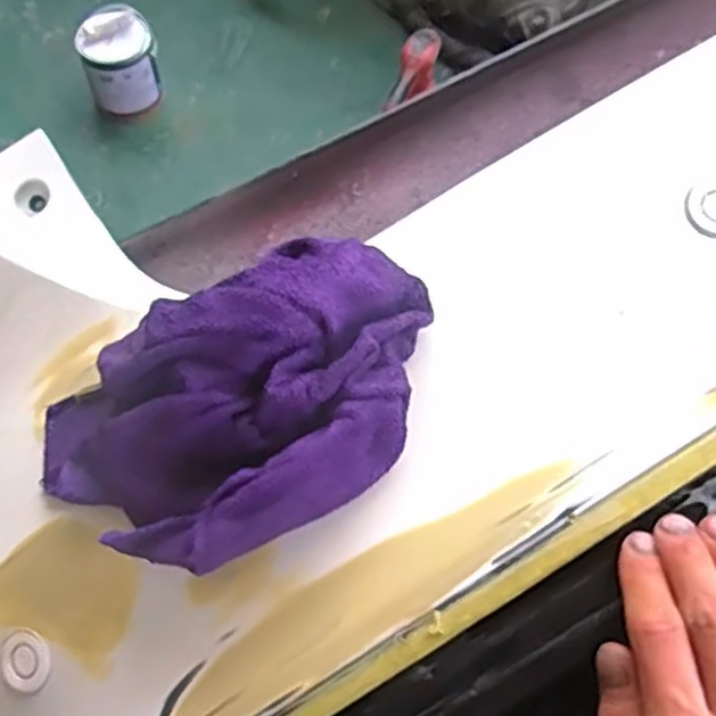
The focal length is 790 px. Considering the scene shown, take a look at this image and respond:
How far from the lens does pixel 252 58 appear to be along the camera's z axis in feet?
6.186

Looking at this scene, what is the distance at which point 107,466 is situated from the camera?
0.379 m

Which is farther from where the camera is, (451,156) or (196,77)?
(196,77)

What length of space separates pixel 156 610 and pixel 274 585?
61mm

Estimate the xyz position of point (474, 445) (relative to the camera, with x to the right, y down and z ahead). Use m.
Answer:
(0.054, 0.041, 0.366)

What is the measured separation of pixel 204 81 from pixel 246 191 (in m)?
1.372

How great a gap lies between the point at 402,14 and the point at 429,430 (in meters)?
1.730

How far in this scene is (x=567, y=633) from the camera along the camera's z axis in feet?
1.086

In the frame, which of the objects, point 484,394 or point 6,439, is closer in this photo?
point 484,394

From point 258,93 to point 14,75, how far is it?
0.575 m

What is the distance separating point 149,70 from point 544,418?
159.9 cm

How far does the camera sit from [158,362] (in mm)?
350

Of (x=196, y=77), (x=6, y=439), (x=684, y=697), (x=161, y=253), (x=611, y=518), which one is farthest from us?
(x=196, y=77)

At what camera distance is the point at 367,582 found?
349 millimetres

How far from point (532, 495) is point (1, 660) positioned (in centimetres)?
28.4

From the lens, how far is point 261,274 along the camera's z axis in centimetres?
34.6

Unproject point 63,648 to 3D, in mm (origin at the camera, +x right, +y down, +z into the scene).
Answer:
(-149, 147, 390)

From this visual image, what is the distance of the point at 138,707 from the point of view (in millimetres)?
365

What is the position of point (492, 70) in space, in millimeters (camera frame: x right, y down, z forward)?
(112, -239, 667)

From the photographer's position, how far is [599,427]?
359 millimetres

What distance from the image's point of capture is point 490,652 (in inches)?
13.18

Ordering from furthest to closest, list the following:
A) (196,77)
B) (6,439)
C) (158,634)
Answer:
(196,77), (6,439), (158,634)

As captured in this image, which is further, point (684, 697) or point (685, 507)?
point (685, 507)
